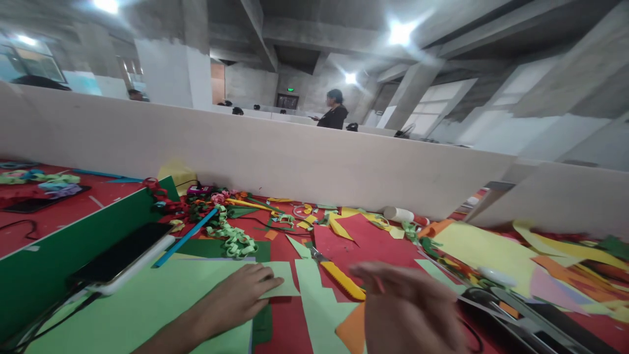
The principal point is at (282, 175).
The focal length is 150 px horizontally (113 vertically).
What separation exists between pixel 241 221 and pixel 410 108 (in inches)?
210.49

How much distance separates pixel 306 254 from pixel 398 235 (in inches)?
15.56

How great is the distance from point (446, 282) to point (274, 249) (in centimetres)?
48.3

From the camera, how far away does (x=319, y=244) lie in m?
0.462

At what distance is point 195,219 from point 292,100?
6.246 meters

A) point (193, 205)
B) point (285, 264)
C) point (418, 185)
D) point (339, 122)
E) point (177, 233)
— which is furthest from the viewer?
point (339, 122)

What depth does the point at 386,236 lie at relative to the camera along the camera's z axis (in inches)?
21.74

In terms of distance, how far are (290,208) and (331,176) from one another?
9.43 inches

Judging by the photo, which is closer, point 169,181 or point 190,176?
point 169,181

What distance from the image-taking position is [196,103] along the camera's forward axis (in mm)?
1664

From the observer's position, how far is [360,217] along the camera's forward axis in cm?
62.4

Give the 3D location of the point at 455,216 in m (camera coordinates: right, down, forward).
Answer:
(0.902, 0.282, 0.802)

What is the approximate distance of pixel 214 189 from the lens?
0.610 m

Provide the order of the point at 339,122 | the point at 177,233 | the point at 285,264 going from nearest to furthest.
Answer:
the point at 285,264 → the point at 177,233 → the point at 339,122

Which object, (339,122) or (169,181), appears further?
(339,122)

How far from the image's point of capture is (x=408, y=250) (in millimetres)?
503

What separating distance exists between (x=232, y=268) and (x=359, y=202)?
22.28 inches

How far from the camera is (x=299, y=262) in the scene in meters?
0.402

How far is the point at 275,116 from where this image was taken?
3028mm

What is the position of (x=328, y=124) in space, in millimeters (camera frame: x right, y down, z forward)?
(560, -845, 1925)

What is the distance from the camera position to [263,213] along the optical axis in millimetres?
566

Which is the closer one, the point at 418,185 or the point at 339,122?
the point at 418,185

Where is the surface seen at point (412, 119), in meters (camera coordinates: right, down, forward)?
(3.464, -1.990, 4.119)
